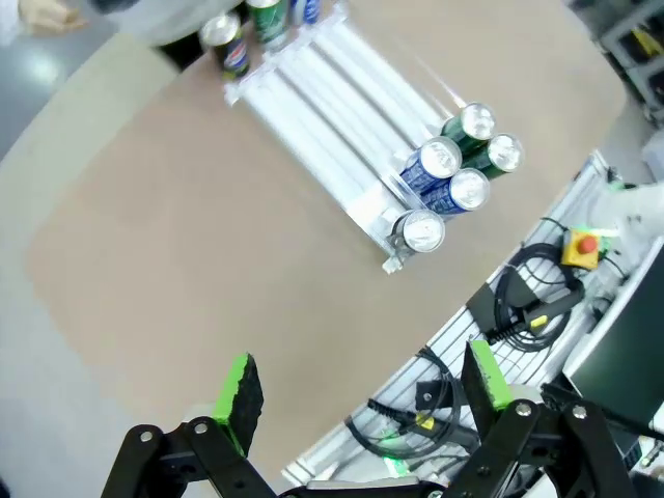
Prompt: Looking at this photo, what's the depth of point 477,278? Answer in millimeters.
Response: Around 579 millimeters.

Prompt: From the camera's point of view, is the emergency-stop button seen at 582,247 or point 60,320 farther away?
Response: Looks like the emergency-stop button seen at 582,247.

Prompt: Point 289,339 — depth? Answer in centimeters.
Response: 55.9 centimeters from the camera.

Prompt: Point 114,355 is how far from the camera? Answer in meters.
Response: Somewhere near 0.540 meters.

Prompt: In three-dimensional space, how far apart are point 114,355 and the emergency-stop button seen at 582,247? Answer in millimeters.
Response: Straight line: 903 millimeters.

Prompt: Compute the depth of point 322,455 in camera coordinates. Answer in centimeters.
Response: 69.4 centimeters from the camera.

